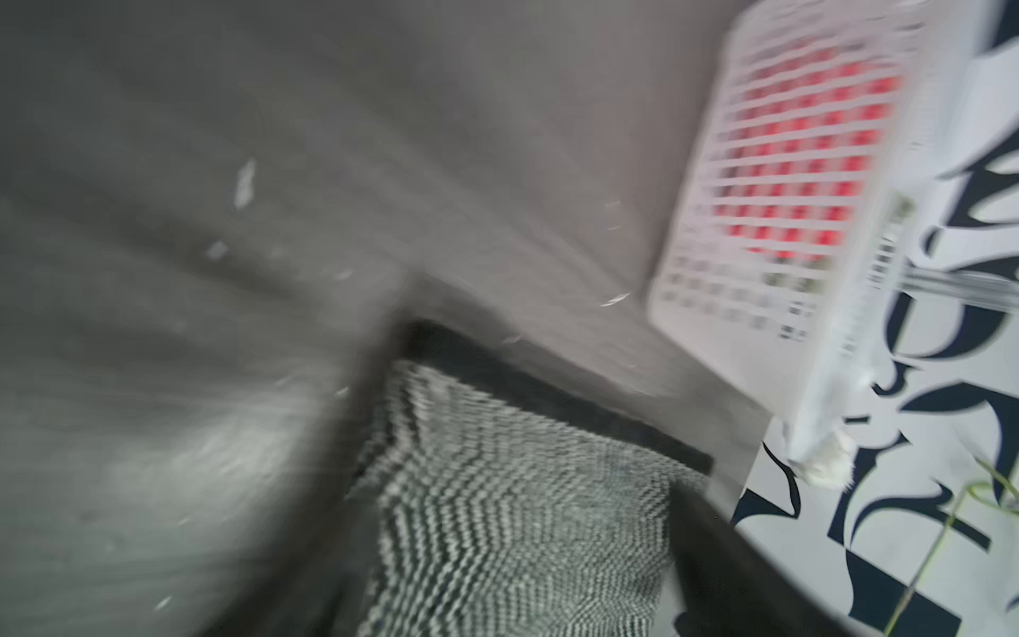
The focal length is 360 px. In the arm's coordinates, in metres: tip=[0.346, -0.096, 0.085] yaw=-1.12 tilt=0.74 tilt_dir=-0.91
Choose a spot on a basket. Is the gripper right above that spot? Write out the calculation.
Basket: pixel (716, 342)
Where the gripper would land: (408, 405)
Offset right in the image ≈ 0.156 m
Offset up in the image ≈ -0.002 m
Image right, in the arm's axes = (cos(yaw), sin(yaw)) = (cos(-1.12), sin(-1.12)) = (0.436, -0.900)
Image up, in the arm's axes = (-sin(yaw), cos(yaw)) = (0.900, 0.436)
Move = offset right × image right + offset up × image up = 0.156 × (0.436, -0.900) + (-0.002) × (0.900, 0.436) = (0.066, -0.141) m
Target = tip + move = (0.346, -0.096) + (0.066, -0.141) = (0.412, -0.237) m
Distance to move = √(0.066² + (-0.141)²) = 0.156 m
Lined up (within 0.02 m)? 0.156 ≥ 0.02, so no
